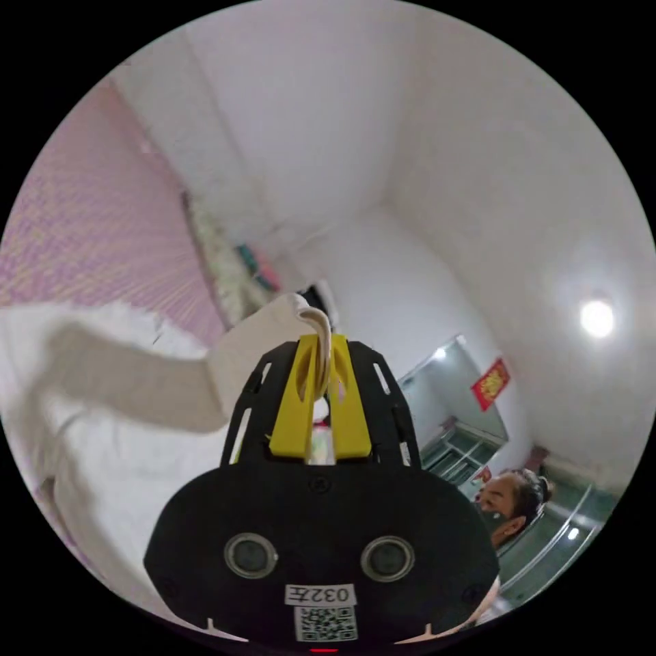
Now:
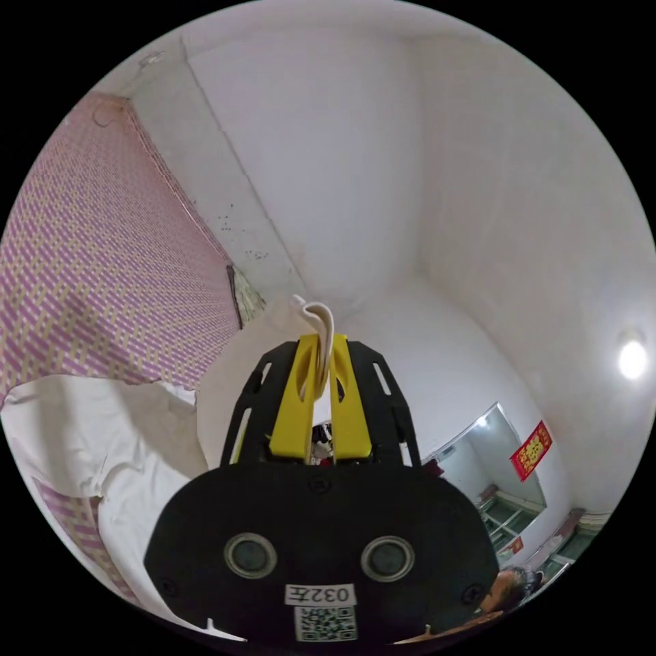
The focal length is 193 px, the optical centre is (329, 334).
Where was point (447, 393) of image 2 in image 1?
[408, 322]
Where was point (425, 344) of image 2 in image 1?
[385, 271]
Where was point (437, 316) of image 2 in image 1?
[398, 244]
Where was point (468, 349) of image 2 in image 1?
[429, 279]
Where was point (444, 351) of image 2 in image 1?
[405, 279]
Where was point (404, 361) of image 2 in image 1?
[363, 288]
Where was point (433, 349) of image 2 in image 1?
[394, 277]
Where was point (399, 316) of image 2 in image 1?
[358, 242]
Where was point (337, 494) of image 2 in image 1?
on the gripper
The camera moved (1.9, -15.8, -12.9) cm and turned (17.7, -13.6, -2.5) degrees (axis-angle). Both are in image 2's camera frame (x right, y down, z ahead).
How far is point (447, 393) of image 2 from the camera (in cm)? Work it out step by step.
Match in image 1: (408, 322)
Lens distortion: too large to triangulate
Estimated depth ≈ 185.6 cm
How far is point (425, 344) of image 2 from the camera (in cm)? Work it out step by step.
Match in image 1: (385, 271)
Lens distortion: too large to triangulate
Estimated depth ≈ 215.8 cm
